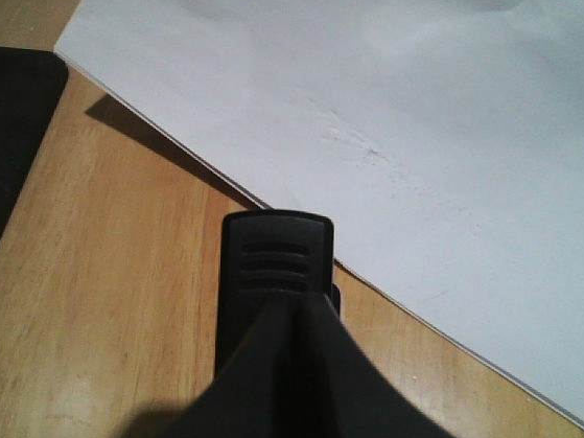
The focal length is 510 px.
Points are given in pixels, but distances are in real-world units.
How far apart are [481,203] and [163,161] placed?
0.150m

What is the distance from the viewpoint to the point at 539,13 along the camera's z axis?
10.89 inches

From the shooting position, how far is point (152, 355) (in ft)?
0.700

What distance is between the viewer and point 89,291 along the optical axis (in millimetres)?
225

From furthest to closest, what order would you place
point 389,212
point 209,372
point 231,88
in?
1. point 231,88
2. point 389,212
3. point 209,372

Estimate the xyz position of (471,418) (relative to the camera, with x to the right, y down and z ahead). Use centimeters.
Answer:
(6.6, 7.3, 19.2)

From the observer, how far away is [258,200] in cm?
23.8

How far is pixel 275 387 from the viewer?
0.258 ft

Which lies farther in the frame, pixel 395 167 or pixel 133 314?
pixel 395 167

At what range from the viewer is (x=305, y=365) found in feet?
0.304

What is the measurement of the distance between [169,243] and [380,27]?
0.162m

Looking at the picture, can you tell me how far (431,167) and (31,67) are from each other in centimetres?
21.9

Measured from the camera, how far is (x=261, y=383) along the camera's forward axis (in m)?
0.080

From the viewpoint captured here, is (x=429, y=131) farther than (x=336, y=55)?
No

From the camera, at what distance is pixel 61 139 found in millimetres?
257

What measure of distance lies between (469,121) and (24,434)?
9.26 inches

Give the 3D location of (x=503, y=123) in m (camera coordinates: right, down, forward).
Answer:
(0.102, -0.046, 0.248)

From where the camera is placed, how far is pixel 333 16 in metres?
0.283

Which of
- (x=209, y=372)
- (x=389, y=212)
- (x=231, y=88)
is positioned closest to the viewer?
(x=209, y=372)

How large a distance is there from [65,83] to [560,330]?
0.266m

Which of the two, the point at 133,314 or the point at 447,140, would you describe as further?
the point at 447,140

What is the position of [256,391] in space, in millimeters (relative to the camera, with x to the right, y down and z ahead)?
(-5, 26, 77)

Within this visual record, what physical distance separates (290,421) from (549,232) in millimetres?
184
